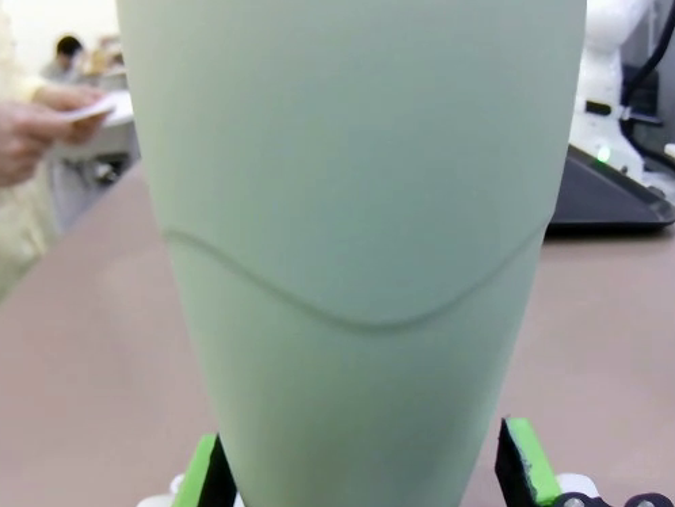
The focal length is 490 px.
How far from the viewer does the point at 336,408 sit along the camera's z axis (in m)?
0.079

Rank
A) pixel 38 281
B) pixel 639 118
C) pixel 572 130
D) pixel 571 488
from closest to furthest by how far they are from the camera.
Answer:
1. pixel 571 488
2. pixel 38 281
3. pixel 572 130
4. pixel 639 118

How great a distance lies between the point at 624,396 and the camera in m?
0.195

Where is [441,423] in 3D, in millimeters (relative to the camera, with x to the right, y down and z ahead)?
(19, 31, 86)

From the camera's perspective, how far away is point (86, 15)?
3652mm

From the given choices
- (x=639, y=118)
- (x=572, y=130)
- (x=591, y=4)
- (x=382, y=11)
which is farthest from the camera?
(x=639, y=118)

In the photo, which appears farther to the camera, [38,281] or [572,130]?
[572,130]

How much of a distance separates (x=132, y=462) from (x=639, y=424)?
21.1cm

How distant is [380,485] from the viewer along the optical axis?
0.298 feet

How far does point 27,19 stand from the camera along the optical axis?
3457 millimetres

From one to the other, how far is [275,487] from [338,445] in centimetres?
2.3

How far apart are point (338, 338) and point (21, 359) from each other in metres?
0.228

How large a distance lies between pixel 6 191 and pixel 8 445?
41.1cm

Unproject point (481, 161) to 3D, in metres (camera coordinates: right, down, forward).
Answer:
(0.019, -0.012, 0.063)

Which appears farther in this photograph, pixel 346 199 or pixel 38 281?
pixel 38 281

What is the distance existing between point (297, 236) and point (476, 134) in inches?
1.08

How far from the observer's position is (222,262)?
0.072 metres

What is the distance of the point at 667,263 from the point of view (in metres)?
0.314

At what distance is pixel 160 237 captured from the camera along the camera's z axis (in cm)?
35.8

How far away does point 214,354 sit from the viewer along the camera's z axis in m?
0.085

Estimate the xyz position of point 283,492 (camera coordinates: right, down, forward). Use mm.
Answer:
(-11, 50, 96)

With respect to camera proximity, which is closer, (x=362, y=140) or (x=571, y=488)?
(x=362, y=140)
